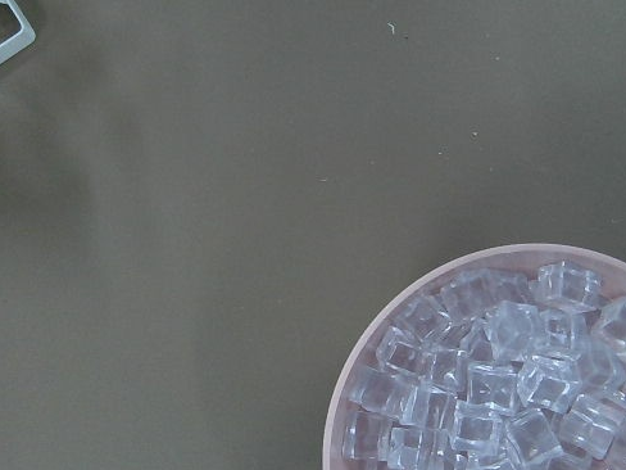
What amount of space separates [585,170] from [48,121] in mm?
339

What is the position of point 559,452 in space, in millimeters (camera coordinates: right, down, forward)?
(128, 113, 299)

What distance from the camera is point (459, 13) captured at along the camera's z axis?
37.9 cm

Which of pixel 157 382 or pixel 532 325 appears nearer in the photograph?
pixel 532 325

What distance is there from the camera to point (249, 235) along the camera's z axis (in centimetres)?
37.6

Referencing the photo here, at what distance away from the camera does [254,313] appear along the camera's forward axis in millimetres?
372

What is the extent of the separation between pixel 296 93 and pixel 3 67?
186 millimetres

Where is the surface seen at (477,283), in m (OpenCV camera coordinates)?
(0.085, 0.025, 0.302)

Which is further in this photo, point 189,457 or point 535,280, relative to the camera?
point 189,457

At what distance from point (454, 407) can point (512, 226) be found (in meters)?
0.125

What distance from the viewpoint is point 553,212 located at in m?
0.367

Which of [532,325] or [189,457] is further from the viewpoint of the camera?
[189,457]

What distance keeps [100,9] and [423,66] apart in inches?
8.15

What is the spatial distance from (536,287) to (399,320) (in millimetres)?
72

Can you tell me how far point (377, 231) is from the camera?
372 millimetres

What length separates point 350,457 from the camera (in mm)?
305

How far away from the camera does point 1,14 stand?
1.277ft

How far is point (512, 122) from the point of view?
0.372 metres

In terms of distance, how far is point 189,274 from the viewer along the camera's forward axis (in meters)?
0.376

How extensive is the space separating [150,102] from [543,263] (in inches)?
10.03

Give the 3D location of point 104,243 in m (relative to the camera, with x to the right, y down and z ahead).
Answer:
(-0.130, 0.005, 0.380)
